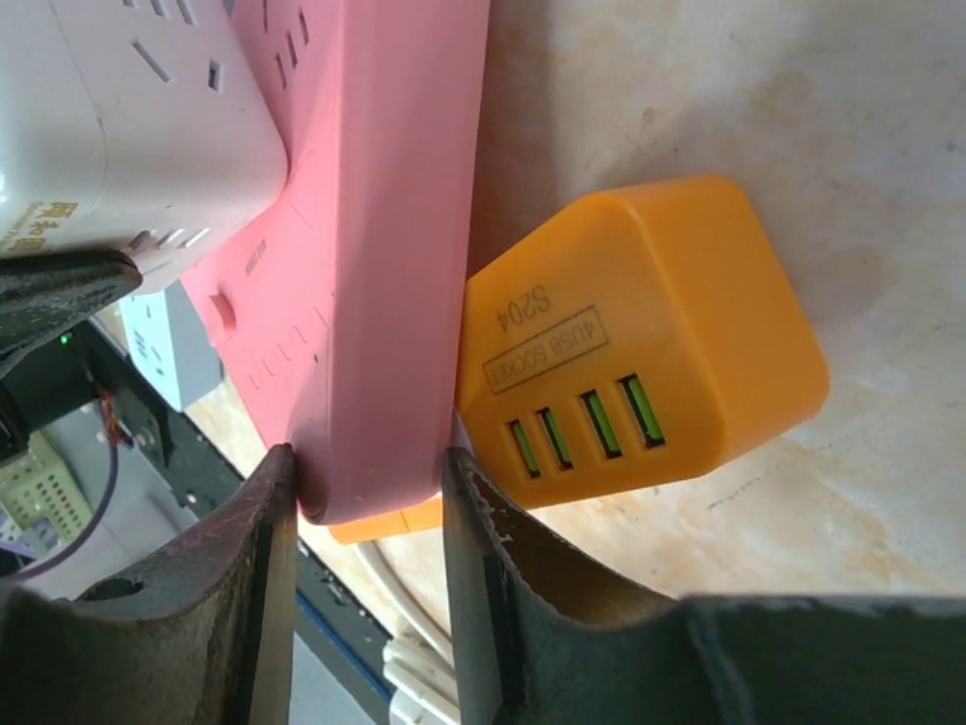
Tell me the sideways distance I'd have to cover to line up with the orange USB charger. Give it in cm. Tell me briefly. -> Close to 4.2 cm to the right.
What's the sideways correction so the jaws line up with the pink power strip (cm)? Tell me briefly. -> Maybe 0.8 cm to the left.
